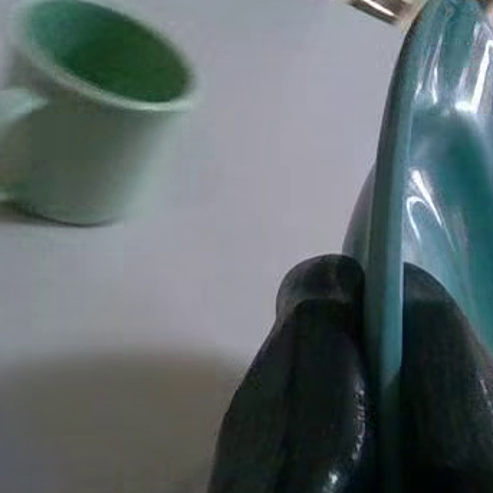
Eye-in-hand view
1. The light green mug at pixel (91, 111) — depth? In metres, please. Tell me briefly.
Somewhere near 0.236 m.
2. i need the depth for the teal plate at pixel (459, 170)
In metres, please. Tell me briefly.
Estimated at 0.200 m.
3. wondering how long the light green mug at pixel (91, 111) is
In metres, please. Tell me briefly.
Around 0.108 m long.
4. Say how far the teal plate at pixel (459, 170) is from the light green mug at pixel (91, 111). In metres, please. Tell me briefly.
0.147 m or so.
